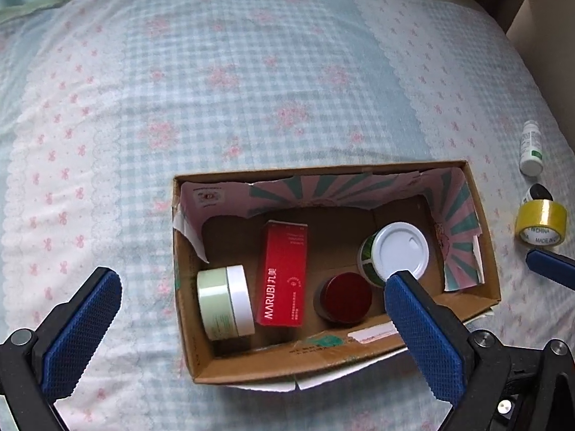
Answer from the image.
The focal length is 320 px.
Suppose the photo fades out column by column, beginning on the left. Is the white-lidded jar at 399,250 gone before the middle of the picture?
No

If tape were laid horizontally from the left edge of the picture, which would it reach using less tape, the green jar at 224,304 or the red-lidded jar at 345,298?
The green jar

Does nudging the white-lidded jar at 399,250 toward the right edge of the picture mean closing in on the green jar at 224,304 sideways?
No

